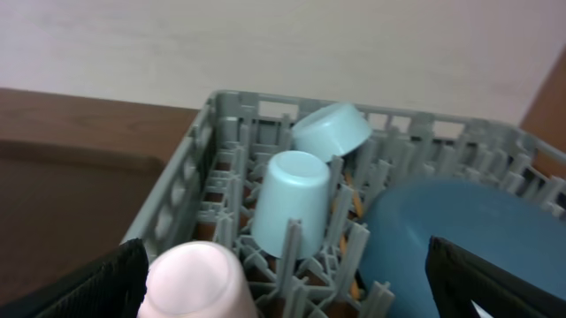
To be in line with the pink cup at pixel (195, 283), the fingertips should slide 0.046 m left.
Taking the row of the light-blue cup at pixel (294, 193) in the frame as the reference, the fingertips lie below it.
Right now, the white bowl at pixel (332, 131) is 0.274 m from the gripper tips.
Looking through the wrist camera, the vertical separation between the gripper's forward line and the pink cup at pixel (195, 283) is 0.056 m down.
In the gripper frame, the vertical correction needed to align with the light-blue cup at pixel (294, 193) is 0.056 m down.
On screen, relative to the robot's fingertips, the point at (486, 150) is higher.
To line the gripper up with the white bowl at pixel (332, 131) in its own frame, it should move 0.063 m right and 0.046 m down.
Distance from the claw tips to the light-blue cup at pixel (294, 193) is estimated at 0.146 m.
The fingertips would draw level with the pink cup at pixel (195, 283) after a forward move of 0.041 m.
